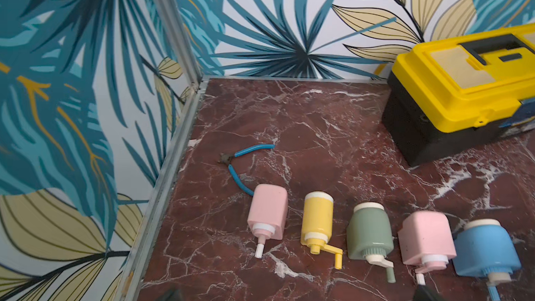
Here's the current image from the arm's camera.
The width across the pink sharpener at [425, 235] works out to 0.079 m.
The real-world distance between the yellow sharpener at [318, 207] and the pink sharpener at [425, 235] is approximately 0.165 m.
